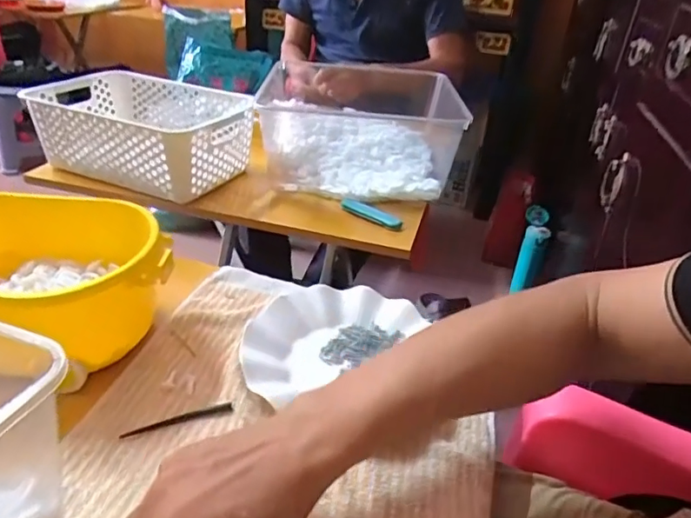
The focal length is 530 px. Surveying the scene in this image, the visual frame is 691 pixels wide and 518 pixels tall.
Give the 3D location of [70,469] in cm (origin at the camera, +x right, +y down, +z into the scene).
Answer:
(-19.8, 15.2, 38.1)

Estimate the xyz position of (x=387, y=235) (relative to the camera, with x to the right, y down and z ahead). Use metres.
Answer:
(0.058, -0.032, 0.730)

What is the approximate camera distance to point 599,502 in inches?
17.49

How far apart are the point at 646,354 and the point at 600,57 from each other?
125.8 centimetres

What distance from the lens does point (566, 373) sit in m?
0.372

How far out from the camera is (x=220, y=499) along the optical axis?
27.9 cm

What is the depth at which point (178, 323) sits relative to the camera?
0.523 m

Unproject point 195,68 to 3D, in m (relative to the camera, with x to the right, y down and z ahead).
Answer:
(-0.421, -0.534, 1.479)

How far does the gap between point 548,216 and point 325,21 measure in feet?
2.676

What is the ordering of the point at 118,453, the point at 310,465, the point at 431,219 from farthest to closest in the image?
the point at 431,219 → the point at 118,453 → the point at 310,465

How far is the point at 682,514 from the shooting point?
1.396 feet

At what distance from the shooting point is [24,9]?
2.268m

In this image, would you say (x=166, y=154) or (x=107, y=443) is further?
(x=166, y=154)

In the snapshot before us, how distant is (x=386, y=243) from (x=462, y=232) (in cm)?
88.1

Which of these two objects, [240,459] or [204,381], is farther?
[204,381]

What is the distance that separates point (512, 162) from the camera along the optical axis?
1.642 m

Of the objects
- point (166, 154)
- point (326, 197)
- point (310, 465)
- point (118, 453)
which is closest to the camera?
point (310, 465)

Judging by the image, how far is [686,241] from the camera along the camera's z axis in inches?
31.20

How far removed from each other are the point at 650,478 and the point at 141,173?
27.76 inches

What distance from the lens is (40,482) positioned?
0.313 metres

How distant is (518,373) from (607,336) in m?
0.064

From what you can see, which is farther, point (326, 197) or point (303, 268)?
point (303, 268)

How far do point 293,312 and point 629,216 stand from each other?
54.5 cm
